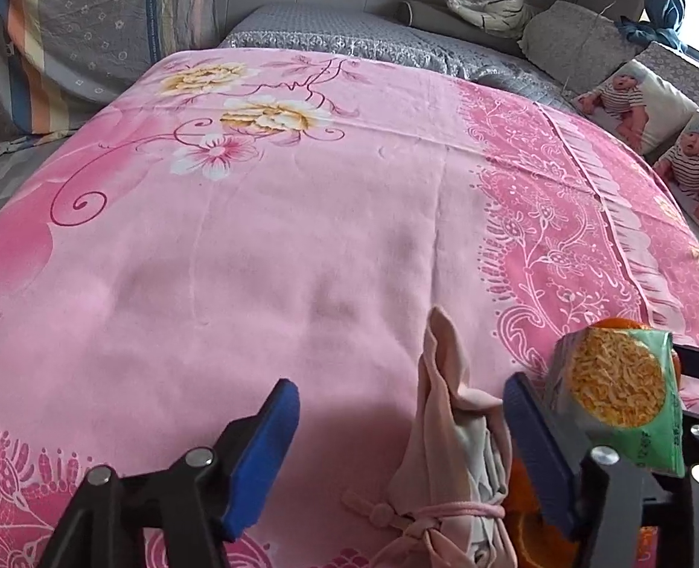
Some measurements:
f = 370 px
<question>Give me the direct distance from the surface at (x=552, y=476) to the pink pouch at (x=450, y=471). Use inches. Just the number.</question>
<answer>1.6</answer>
<question>How far is the pink pouch at (x=450, y=471) from where the picture was taken in inches? Just the number.</question>
<answer>4.0</answer>
<question>Estimate depth: the surface at (x=305, y=221). Use inches. Just the number.</question>
<answer>8.3</answer>
<question>Find the depth of the surface at (x=150, y=296). Use inches. Just the number.</question>
<answer>6.4</answer>
<question>Depth estimate for the surface at (x=452, y=244), please. Use inches. Just the number.</question>
<answer>8.5</answer>
<question>The surface at (x=150, y=296) from the surface at (x=606, y=213), distance in inches? Just the number.</question>
<answer>14.0</answer>
<question>I need to know if the surface at (x=606, y=213) is closer than 8 inches to the camera. Answer yes or no.</question>
<answer>No</answer>
